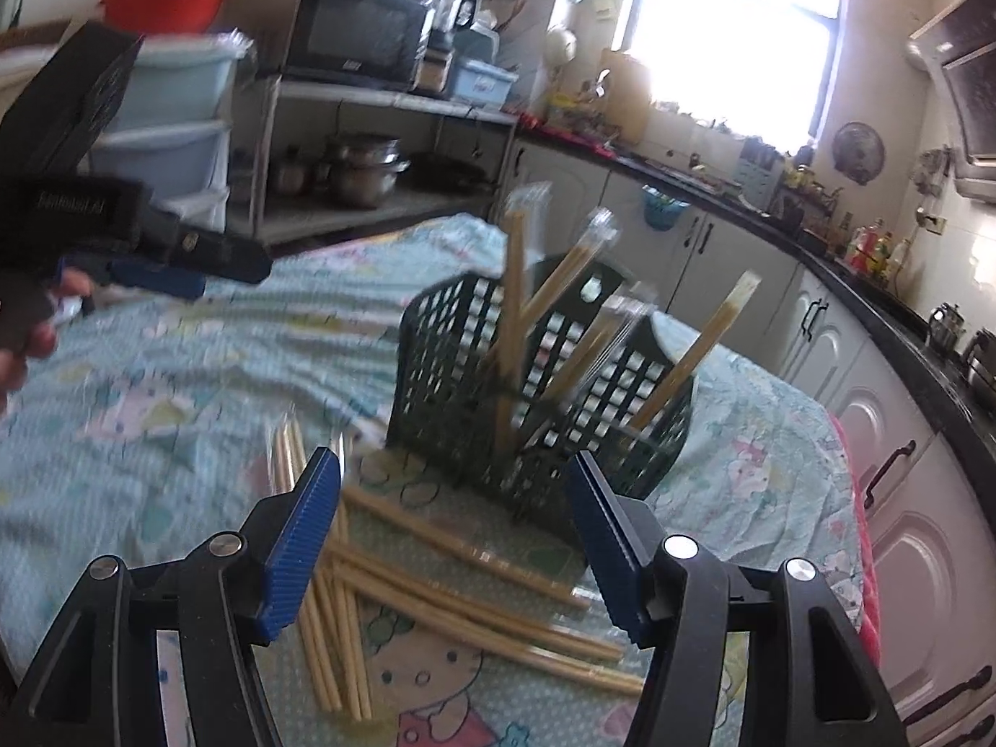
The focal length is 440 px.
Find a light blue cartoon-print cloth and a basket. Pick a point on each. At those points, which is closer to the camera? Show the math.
Light blue cartoon-print cloth: pixel (130, 448), depth ≈ 24.4 cm
Basket: pixel (446, 403), depth ≈ 27.7 cm
Comparison: 24.4 < 27.7
Answer: light blue cartoon-print cloth
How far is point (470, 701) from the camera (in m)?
0.17
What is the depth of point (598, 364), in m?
0.19
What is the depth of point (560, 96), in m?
1.92
